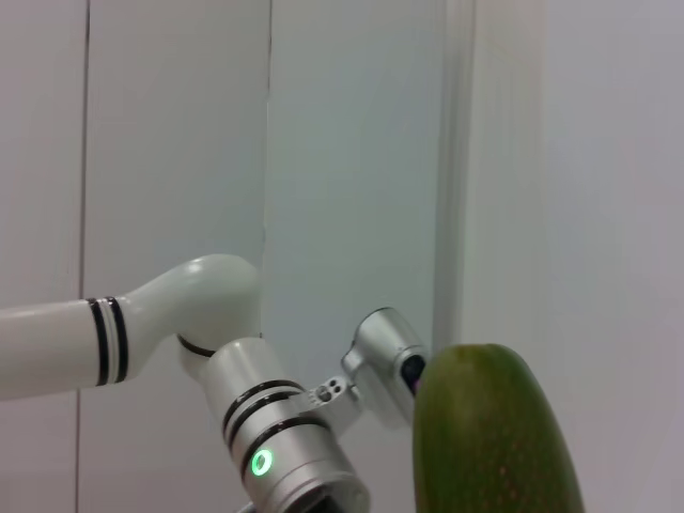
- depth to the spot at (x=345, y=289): 131 cm
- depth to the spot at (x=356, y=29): 124 cm
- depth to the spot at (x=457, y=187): 119 cm
